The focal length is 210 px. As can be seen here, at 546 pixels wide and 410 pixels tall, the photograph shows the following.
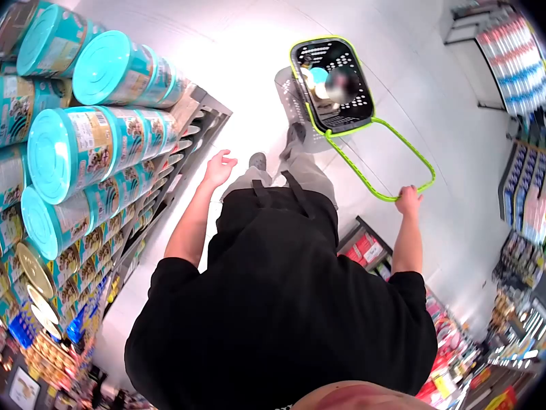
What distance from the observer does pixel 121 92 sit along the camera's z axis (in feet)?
0.792

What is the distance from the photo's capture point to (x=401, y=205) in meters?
0.619

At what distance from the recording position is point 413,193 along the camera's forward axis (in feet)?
2.070

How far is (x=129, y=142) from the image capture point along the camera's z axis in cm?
28.3

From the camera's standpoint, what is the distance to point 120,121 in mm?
252

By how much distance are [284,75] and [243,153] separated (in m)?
0.623

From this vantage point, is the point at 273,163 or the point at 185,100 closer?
the point at 185,100

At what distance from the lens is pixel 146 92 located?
318 mm

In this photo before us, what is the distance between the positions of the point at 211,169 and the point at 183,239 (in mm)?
209

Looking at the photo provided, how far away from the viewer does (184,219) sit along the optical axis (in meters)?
0.461

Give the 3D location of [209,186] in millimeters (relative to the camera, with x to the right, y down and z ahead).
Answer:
(-160, -48, 515)

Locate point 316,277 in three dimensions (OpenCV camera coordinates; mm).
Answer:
(60, 100, 274)

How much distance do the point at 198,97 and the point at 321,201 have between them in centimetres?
46.8

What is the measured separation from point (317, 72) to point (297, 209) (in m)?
1.023

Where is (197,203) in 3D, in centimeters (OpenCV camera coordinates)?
(-17.9, -0.3, 47.8)

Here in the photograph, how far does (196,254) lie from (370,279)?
363 mm

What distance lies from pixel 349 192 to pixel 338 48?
107.9cm

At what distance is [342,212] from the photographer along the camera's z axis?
168.6cm

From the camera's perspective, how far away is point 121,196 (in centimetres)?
38.3
